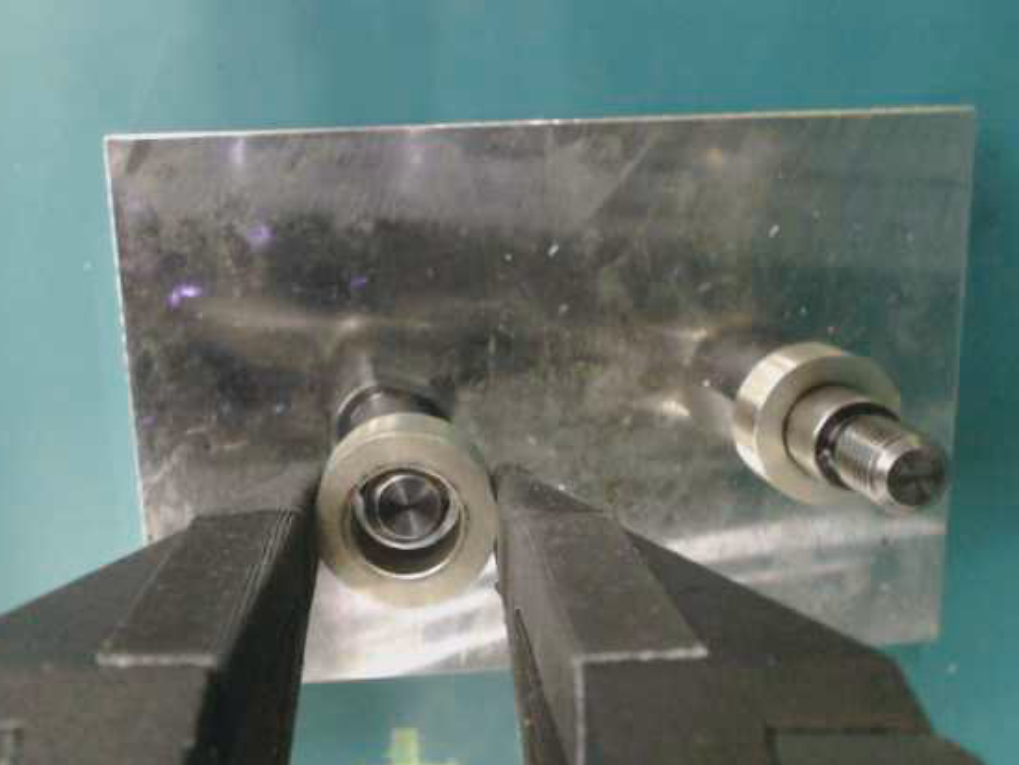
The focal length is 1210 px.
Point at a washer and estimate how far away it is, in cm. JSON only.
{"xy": [362, 550], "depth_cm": 15.2}
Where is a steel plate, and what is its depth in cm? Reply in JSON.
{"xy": [576, 260], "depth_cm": 20.9}
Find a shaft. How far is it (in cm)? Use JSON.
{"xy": [411, 500], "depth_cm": 15.6}
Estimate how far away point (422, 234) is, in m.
0.206
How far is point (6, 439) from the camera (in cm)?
23.2
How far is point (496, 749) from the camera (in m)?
0.261
